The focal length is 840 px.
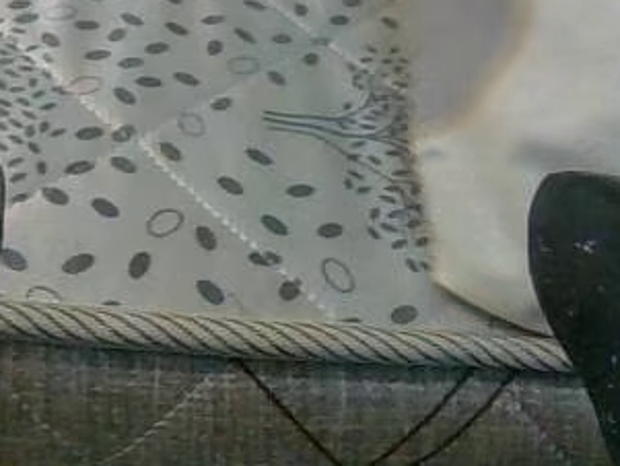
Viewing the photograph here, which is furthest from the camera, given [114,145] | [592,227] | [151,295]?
[114,145]

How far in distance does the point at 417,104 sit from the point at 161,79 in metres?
0.08

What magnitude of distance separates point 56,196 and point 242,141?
0.06m

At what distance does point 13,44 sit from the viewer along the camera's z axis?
0.27m

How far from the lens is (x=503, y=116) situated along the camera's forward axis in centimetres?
22.4

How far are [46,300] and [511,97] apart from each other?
0.427 feet

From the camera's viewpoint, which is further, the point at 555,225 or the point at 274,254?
the point at 274,254

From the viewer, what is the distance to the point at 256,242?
0.786ft

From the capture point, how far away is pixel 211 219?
0.24 metres

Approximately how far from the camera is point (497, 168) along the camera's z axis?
223mm

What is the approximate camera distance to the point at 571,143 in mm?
204

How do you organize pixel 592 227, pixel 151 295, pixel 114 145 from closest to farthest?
1. pixel 592 227
2. pixel 151 295
3. pixel 114 145

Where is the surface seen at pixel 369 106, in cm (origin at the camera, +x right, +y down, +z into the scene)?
(2.1, -4.4, 29.4)

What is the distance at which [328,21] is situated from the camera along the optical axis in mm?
321

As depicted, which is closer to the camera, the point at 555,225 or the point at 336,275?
the point at 555,225

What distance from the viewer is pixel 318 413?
0.23 meters

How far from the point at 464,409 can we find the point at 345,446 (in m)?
0.03

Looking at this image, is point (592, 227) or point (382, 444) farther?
point (382, 444)

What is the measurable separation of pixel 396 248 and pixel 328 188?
0.03m

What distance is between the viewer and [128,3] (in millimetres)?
297

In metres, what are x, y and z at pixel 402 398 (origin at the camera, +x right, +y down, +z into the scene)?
(0.024, 0.043, 0.229)

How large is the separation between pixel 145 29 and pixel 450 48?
10.7 centimetres

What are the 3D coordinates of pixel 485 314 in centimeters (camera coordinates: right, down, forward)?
(4.7, 2.2, 24.0)
